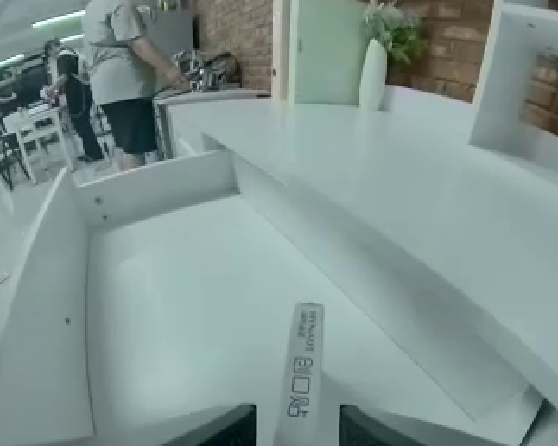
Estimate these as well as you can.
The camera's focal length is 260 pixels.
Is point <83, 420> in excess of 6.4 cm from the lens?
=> yes
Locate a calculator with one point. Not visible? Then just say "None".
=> None
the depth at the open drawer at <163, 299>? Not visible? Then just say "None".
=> approximately 25.7 cm
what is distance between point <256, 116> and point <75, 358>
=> approximately 52.8 cm
